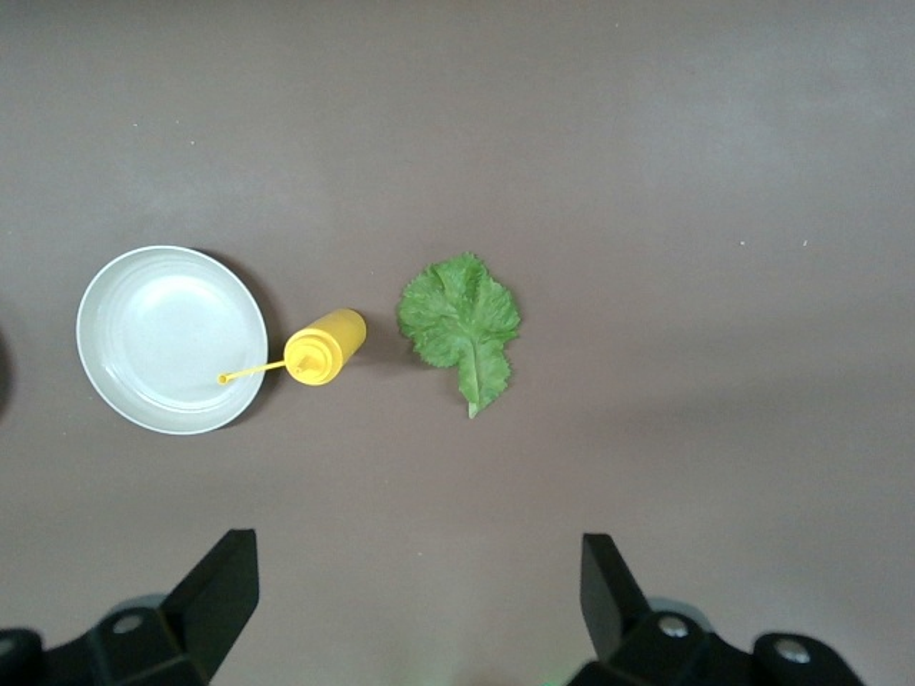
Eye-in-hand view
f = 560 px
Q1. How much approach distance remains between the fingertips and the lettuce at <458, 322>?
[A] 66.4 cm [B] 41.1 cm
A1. [B]

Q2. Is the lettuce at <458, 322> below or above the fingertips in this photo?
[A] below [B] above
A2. [B]

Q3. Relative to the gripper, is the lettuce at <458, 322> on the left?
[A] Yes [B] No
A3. [B]

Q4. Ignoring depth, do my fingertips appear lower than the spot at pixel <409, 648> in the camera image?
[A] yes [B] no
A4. [B]

